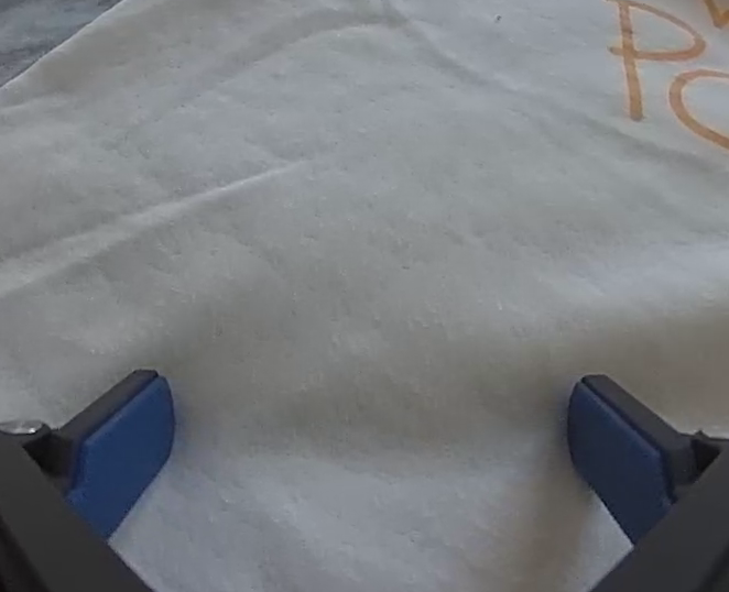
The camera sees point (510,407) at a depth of 6.0 inches.
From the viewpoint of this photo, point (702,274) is 6.7 inches away.
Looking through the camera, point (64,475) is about 3.8 inches away.
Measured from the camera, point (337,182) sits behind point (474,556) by 1.7 inches.
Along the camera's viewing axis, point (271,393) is 6.1 inches out.
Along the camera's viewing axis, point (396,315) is 6.4 inches out.
